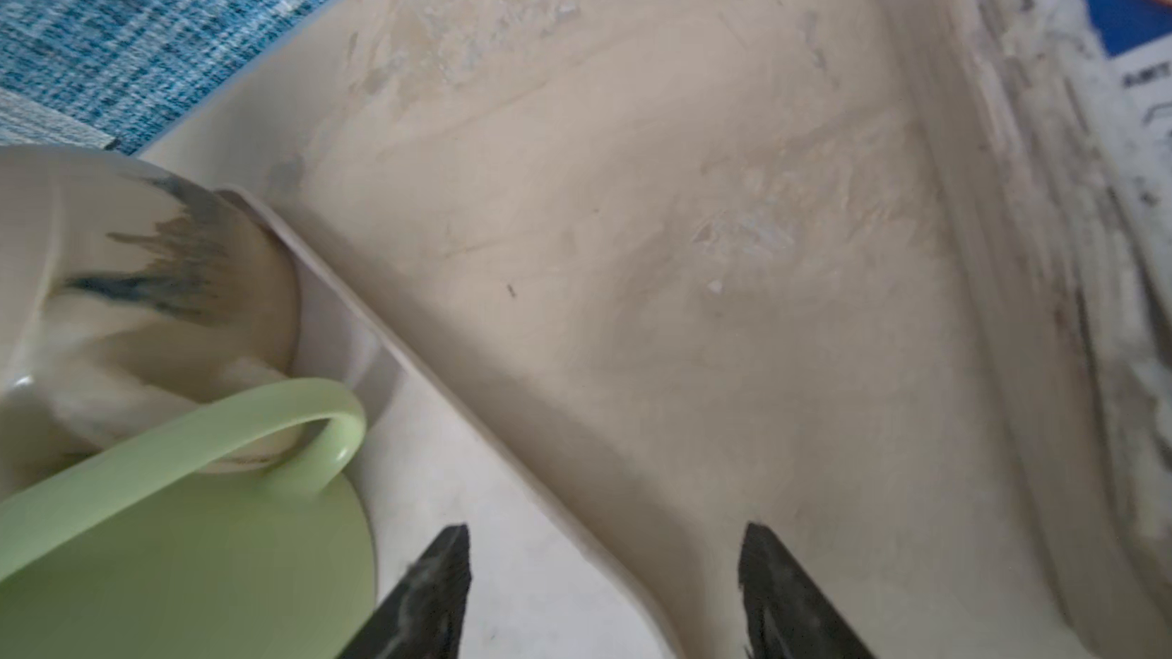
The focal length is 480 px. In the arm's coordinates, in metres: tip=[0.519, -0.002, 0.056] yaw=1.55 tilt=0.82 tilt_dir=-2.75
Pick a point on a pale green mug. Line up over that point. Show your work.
Pale green mug: pixel (155, 589)
Where the gripper would land: (652, 526)
Offset right in the image ≈ -0.104 m
Offset up in the image ≈ -0.010 m
Image right, in the arm's axes = (cos(yaw), sin(yaw)) = (cos(1.55), sin(1.55)) = (0.021, 1.000)
Image up, in the arm's axes = (-sin(yaw), cos(yaw)) = (-1.000, 0.021)
Move = offset right × image right + offset up × image up = -0.104 × (0.021, 1.000) + (-0.010) × (-1.000, 0.021) = (0.008, -0.104) m
New position = tip + move = (0.519, -0.002) + (0.008, -0.104) = (0.527, -0.106) m
Distance to move = √(0.008² + (-0.104)²) = 0.104 m
Lined up to begin with (within 0.02 m)? 0.104 ≥ 0.02, so no
